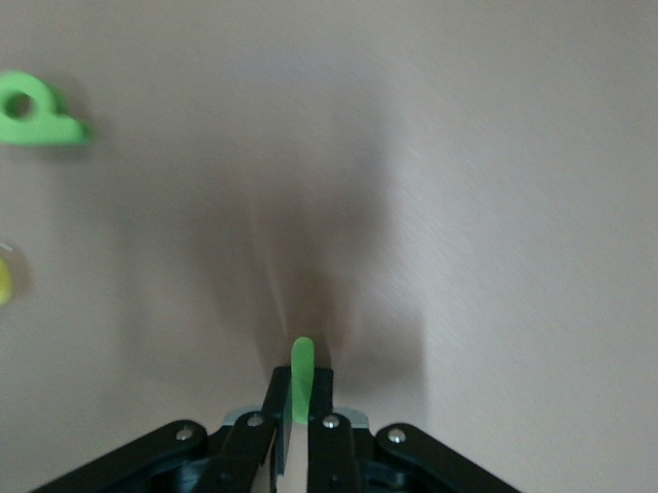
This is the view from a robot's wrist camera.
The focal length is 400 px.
The spot at 304,305 — depth? Report lengths in m. Leave out the unit.
0.156
Checking: how far is the spot at 200,119 from the spot at 144,183? Report lengths in m. Leave out the unit.
0.033
How far away from the viewer does the spot at 154,316 sit? Report lengths in m. Leave out the unit.
0.157
Please tell me the depth of the spot at 66,196 as seen from the camera. Report lengths in m. Leave out the unit.
0.153
I'd like the distance from the camera to the spot at 529,404. Report lengths in m. Leave out the unit.
0.160
How far does the spot at 144,183 lie from the point of view of this shot? Report lengths in m. Leave out the unit.
0.152
How much distance separates the camera from the spot at 232,111? Report lengths in m. Leave out the unit.
0.150
